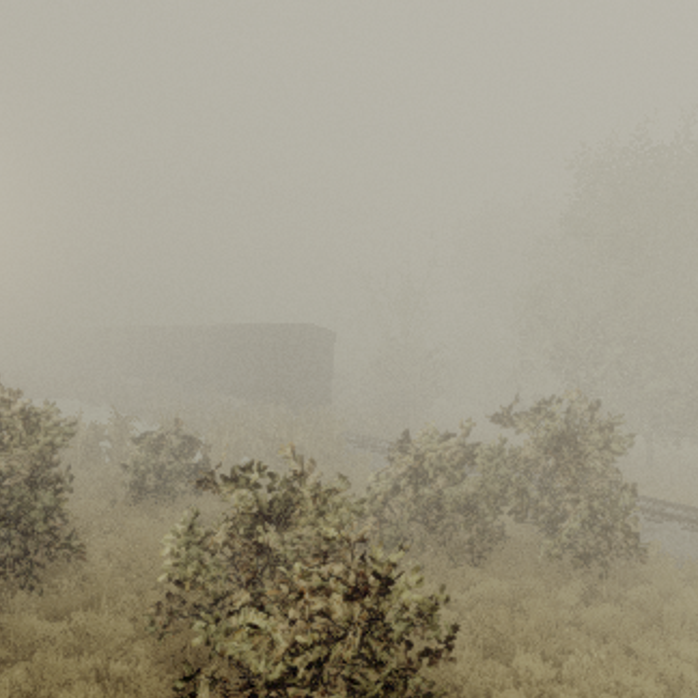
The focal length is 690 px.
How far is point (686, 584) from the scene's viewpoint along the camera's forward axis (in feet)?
39.4

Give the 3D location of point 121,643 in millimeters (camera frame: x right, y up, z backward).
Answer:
(-2770, -3637, -8228)

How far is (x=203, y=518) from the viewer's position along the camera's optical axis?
15321 millimetres

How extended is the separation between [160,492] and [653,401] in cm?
2022

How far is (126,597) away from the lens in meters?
9.86

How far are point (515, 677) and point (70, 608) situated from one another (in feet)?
19.5

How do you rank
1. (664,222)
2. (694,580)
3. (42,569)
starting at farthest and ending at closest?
(664,222) → (694,580) → (42,569)

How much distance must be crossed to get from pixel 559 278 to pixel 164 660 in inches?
1234

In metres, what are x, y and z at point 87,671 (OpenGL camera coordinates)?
(-2.90, -3.62, -7.46)

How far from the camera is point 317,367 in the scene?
34.5 meters

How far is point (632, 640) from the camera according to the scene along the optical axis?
8.61 metres

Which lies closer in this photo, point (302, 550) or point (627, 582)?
point (302, 550)

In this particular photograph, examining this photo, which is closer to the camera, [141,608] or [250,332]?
[141,608]

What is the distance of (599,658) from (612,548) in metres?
4.28

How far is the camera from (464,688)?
741 centimetres

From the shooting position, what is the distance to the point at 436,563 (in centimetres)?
1180

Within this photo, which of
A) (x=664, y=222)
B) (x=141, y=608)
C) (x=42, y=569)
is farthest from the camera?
(x=664, y=222)
